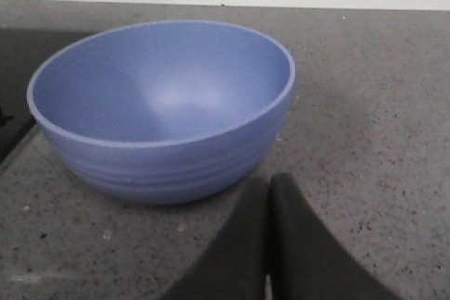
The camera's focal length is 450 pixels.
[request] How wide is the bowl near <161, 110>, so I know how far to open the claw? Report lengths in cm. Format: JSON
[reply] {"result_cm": 13}
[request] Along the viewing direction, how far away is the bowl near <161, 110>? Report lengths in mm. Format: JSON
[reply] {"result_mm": 322}
